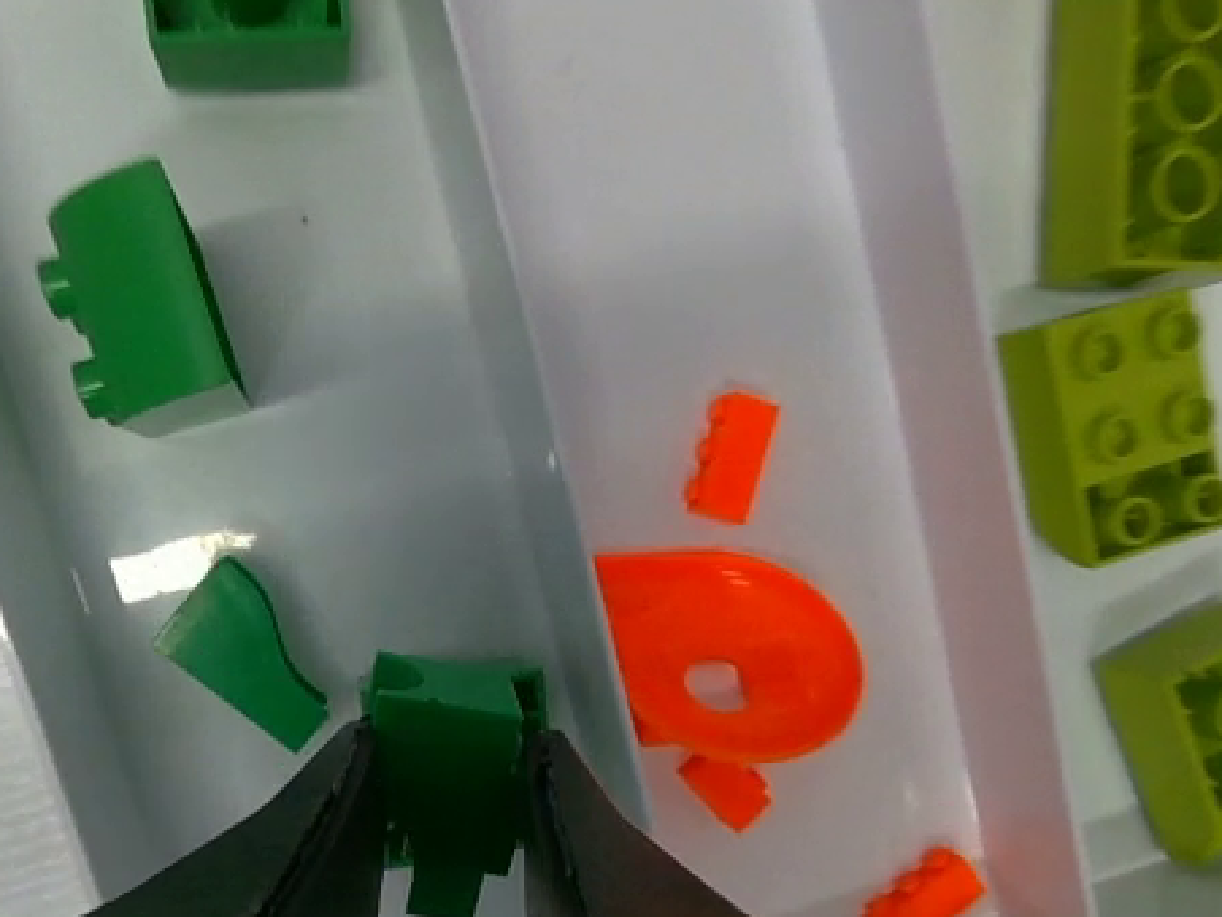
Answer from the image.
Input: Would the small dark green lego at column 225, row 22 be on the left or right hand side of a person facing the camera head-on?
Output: right
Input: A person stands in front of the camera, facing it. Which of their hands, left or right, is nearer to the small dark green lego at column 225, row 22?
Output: right
